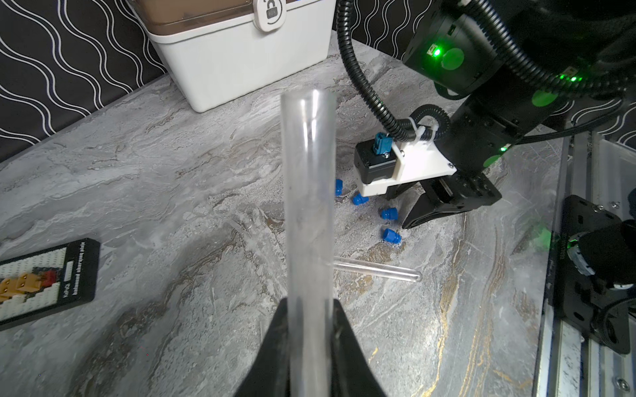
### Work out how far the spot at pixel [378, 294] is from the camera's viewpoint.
27.2 centimeters

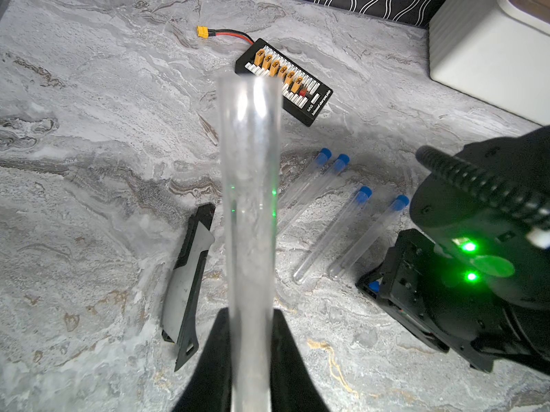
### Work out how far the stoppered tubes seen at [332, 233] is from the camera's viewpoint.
31.2 centimeters

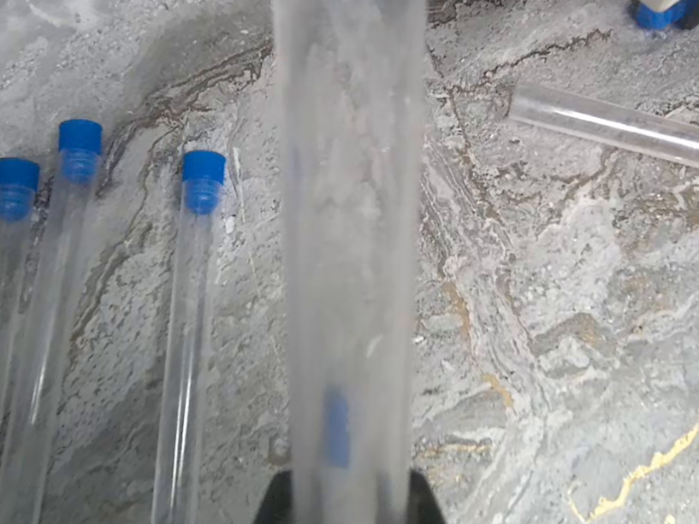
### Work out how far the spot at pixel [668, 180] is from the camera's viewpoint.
21.7 centimeters

